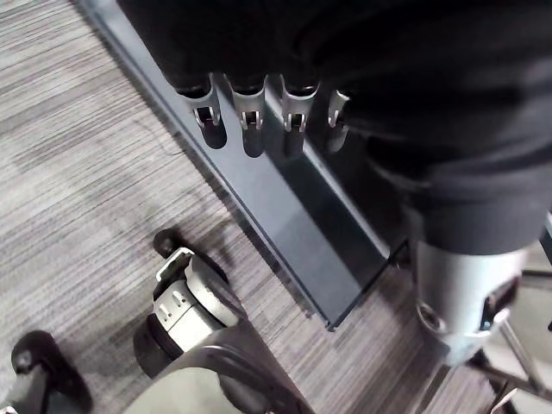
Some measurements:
is pixel 522,213 behind pixel 237,343 depth-wise
A: Yes B: No
B
How far away from the viewer does pixel 116,62 sit?
A: 96 cm B: 56 cm
B
Pixel 167,59 and pixel 94,166: which is further from the camera?
A: pixel 94,166 B: pixel 167,59
A
Depth of pixel 446,128 from the viewer?
A: 3 cm B: 5 cm
B
Estimate how far from the lens pixel 146,234 is.
A: 29 cm B: 55 cm
B
